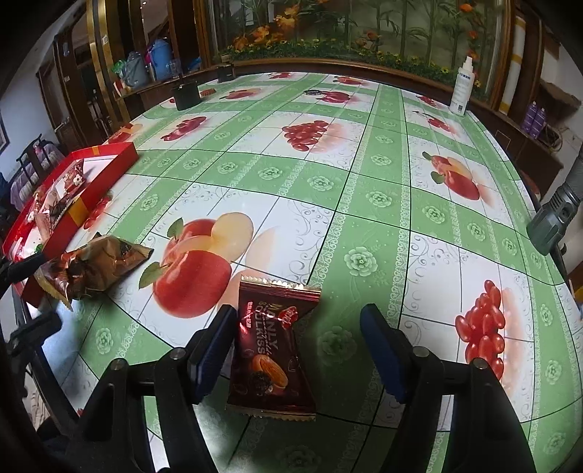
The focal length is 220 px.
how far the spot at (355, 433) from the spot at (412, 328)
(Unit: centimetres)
6.9 cm
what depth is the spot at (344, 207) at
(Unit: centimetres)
17.3 cm
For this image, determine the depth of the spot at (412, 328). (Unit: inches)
4.6 in
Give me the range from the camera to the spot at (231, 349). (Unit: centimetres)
11.0 cm
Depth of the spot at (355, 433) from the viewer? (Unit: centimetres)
8.4 cm
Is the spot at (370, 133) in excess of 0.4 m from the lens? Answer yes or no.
no
